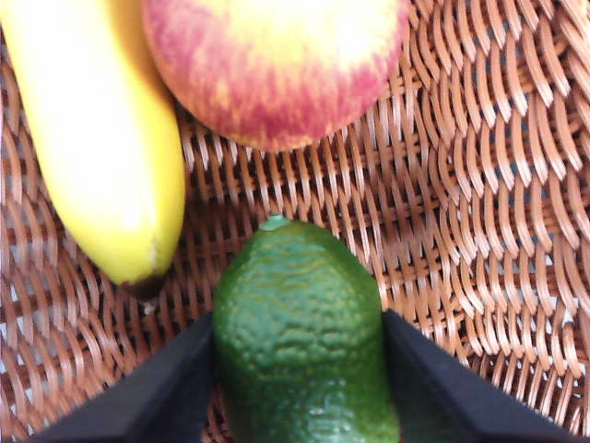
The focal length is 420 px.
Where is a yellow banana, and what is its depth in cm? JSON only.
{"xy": [102, 138], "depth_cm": 11.5}
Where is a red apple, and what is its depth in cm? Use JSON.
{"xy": [277, 65], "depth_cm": 9.6}
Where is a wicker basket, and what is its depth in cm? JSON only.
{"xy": [479, 185], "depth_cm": 14.3}
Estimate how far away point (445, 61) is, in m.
0.15
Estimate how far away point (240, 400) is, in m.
0.10
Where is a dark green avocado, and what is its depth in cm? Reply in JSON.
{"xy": [300, 342], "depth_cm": 9.3}
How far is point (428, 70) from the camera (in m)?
0.16
